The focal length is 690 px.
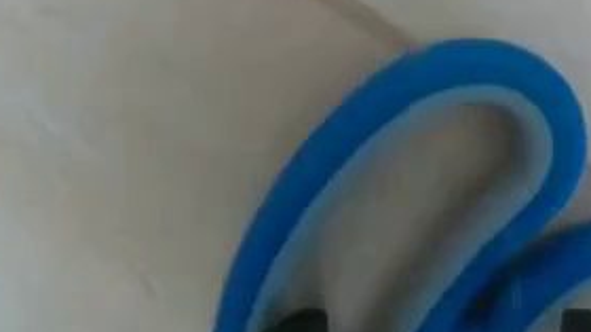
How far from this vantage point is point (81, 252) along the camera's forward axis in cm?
10.7

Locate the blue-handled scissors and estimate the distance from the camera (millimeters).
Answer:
(440, 322), 101 millimeters

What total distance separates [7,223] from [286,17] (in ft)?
0.17

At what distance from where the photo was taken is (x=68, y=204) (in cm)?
10.4

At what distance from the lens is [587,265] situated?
95 mm

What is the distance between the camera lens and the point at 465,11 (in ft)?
0.30

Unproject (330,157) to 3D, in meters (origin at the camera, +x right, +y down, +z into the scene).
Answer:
(0.005, -0.001, 0.096)

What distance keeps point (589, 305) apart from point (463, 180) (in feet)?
0.10

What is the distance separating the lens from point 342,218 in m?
0.10

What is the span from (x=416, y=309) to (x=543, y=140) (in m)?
0.03

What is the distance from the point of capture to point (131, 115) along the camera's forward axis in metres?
0.10

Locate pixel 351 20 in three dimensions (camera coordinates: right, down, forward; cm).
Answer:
(0.8, -2.0, 9.4)

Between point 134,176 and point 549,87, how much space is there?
0.06 m

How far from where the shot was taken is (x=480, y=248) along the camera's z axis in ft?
0.32

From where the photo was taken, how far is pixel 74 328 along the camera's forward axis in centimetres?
11.0
